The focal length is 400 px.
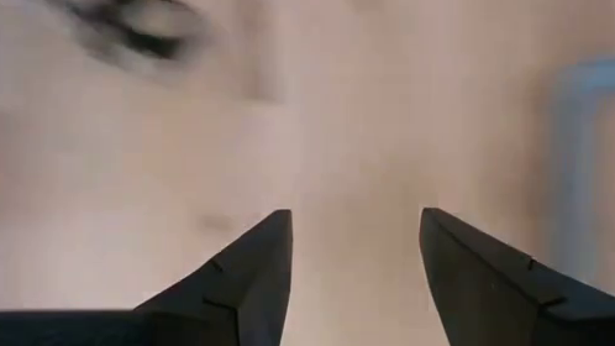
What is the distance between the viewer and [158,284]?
0.212m

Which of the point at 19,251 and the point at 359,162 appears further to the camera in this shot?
the point at 19,251

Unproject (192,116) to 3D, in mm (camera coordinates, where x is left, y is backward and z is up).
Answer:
(60, -211, 29)

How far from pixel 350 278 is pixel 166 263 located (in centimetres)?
9.6

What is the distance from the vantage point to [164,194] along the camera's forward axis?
213 millimetres

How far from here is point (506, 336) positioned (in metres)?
0.066

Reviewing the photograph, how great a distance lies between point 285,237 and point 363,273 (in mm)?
111

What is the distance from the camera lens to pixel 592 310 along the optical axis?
57 millimetres

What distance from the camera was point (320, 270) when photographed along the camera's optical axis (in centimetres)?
19.6

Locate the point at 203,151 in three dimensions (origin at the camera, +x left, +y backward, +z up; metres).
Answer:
(0.054, -0.209, 0.011)

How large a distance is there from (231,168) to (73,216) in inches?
3.73

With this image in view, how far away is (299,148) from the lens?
0.199 meters

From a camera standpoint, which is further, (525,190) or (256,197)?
(256,197)

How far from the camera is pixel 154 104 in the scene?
0.705 ft

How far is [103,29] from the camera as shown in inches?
8.73

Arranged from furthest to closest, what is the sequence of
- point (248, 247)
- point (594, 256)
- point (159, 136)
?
point (159, 136) > point (594, 256) > point (248, 247)

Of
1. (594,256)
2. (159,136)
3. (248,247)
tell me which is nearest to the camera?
(248,247)

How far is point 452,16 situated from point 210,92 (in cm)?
12.6

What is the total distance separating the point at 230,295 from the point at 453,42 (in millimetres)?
167

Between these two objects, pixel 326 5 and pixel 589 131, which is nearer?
pixel 589 131

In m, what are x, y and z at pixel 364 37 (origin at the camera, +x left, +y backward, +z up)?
(-0.028, -0.194, 0.066)

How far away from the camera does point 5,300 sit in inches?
9.07
